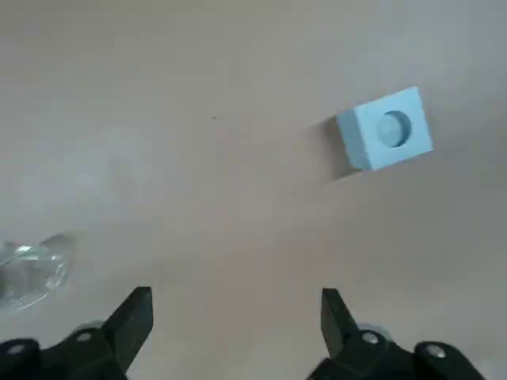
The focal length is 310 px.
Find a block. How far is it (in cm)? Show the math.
Pixel: (384, 131)
Opposite edges: (375, 100), (396, 162)
Size in the image = sqrt((396 - 375)^2 + (162 - 100)^2) = 65 px
Physical size ≈ 8.9 cm
Depth = focal length * physical size / size in the image = 310 * 8.9 / 65 = 42.4 cm
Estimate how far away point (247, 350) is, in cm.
54.2
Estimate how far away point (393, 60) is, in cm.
47.7
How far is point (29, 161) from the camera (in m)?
0.482
